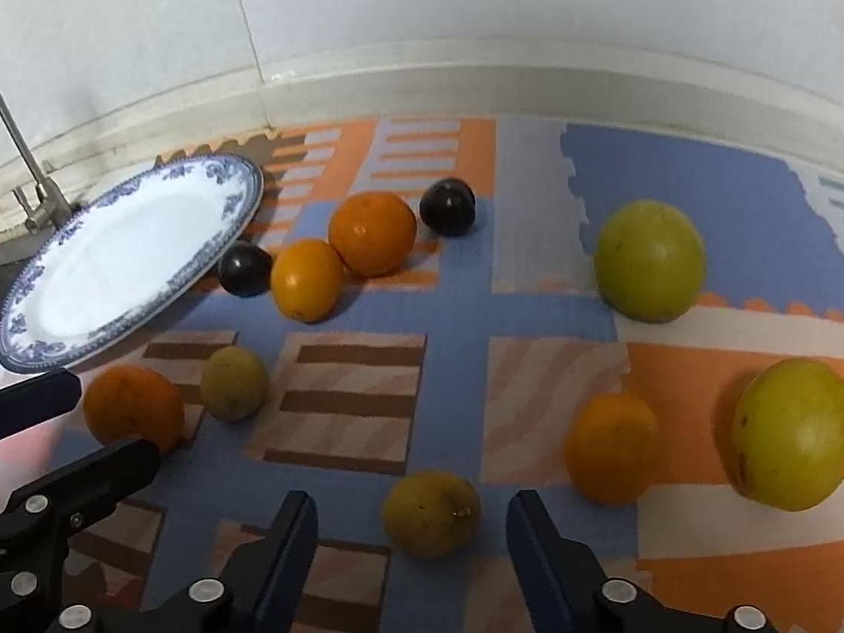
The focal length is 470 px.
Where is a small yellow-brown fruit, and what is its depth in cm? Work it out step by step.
Position in the image: (429, 512)
Edge pixels: (381, 515), (480, 515)
Size in the image = 480 − 381 = 99 px
True size ≈ 2.8 cm
Depth = focal length × true size ÷ size in the image = 470 × 2.8 ÷ 99 = 13.3 cm
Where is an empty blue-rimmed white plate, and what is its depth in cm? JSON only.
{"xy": [60, 328], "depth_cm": 22.6}
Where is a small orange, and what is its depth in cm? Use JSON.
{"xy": [611, 447], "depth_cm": 12.4}
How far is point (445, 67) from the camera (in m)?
0.29
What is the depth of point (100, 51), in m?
0.29
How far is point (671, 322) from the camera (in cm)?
17.8
